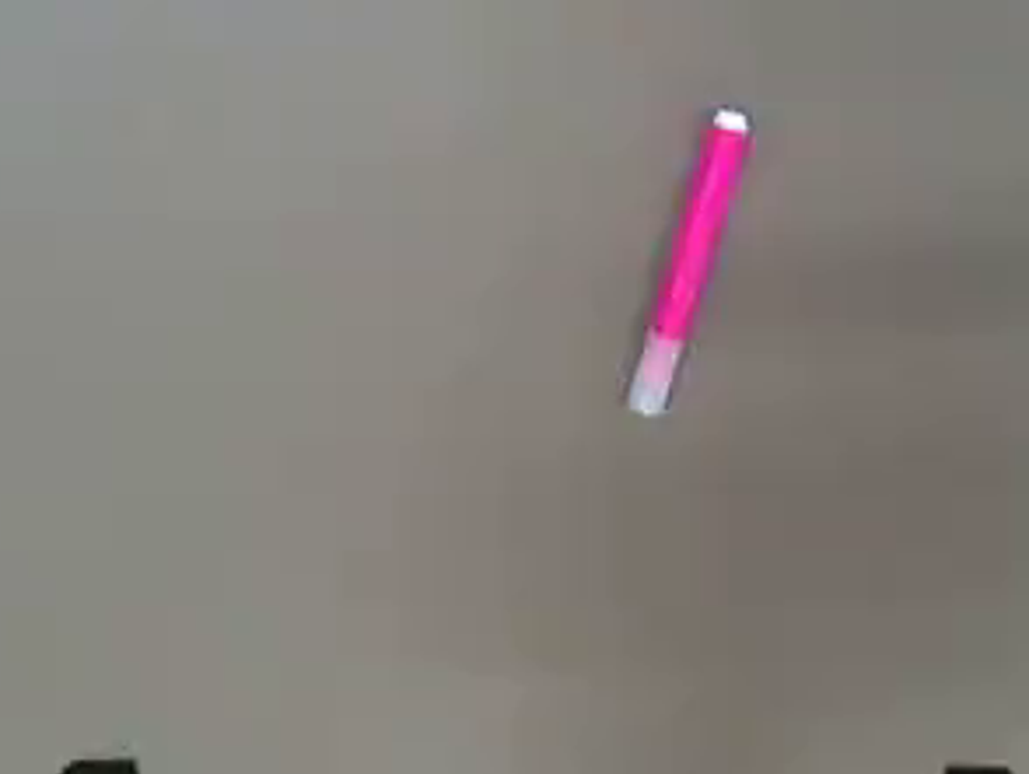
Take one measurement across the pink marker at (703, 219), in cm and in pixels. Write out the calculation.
Physical size ≈ 13.4 cm
Opposite edges: (645, 415), (736, 110)
Size in the image = √((736 - 645)² + (415 - 110)²) = 318 px
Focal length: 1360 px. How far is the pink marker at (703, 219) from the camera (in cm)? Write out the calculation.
Depth = focal length · physical size / size in the image = 1360 · 13.4 / 318 = 57.3 cm
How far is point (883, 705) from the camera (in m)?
0.642
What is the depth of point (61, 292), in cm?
56.5
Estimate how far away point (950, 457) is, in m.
0.605
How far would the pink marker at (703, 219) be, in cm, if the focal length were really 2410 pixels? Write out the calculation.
Depth = focal length · physical size / size in the image = 2410 · 13.4 / 318 = 101.6 cm
